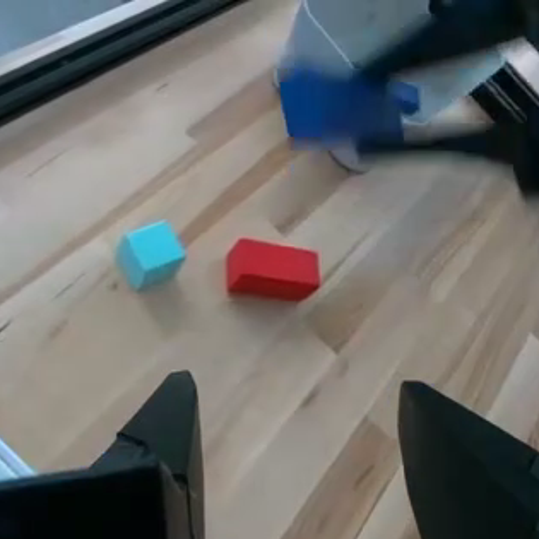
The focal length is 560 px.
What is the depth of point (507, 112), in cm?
61.5
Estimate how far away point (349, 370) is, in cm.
41.7
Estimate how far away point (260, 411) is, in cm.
37.4
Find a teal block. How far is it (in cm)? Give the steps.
Pixel: (153, 255)
Endpoints: (119, 266), (182, 243)
Span in pixels = sqrt((182 - 119)**2 + (266 - 243)**2) = 67 px
Actual span ~ 4.4 cm
Distance from the camera = focal length * actual span / span in pixels = 560 * 4.4 / 67 = 36.8 cm
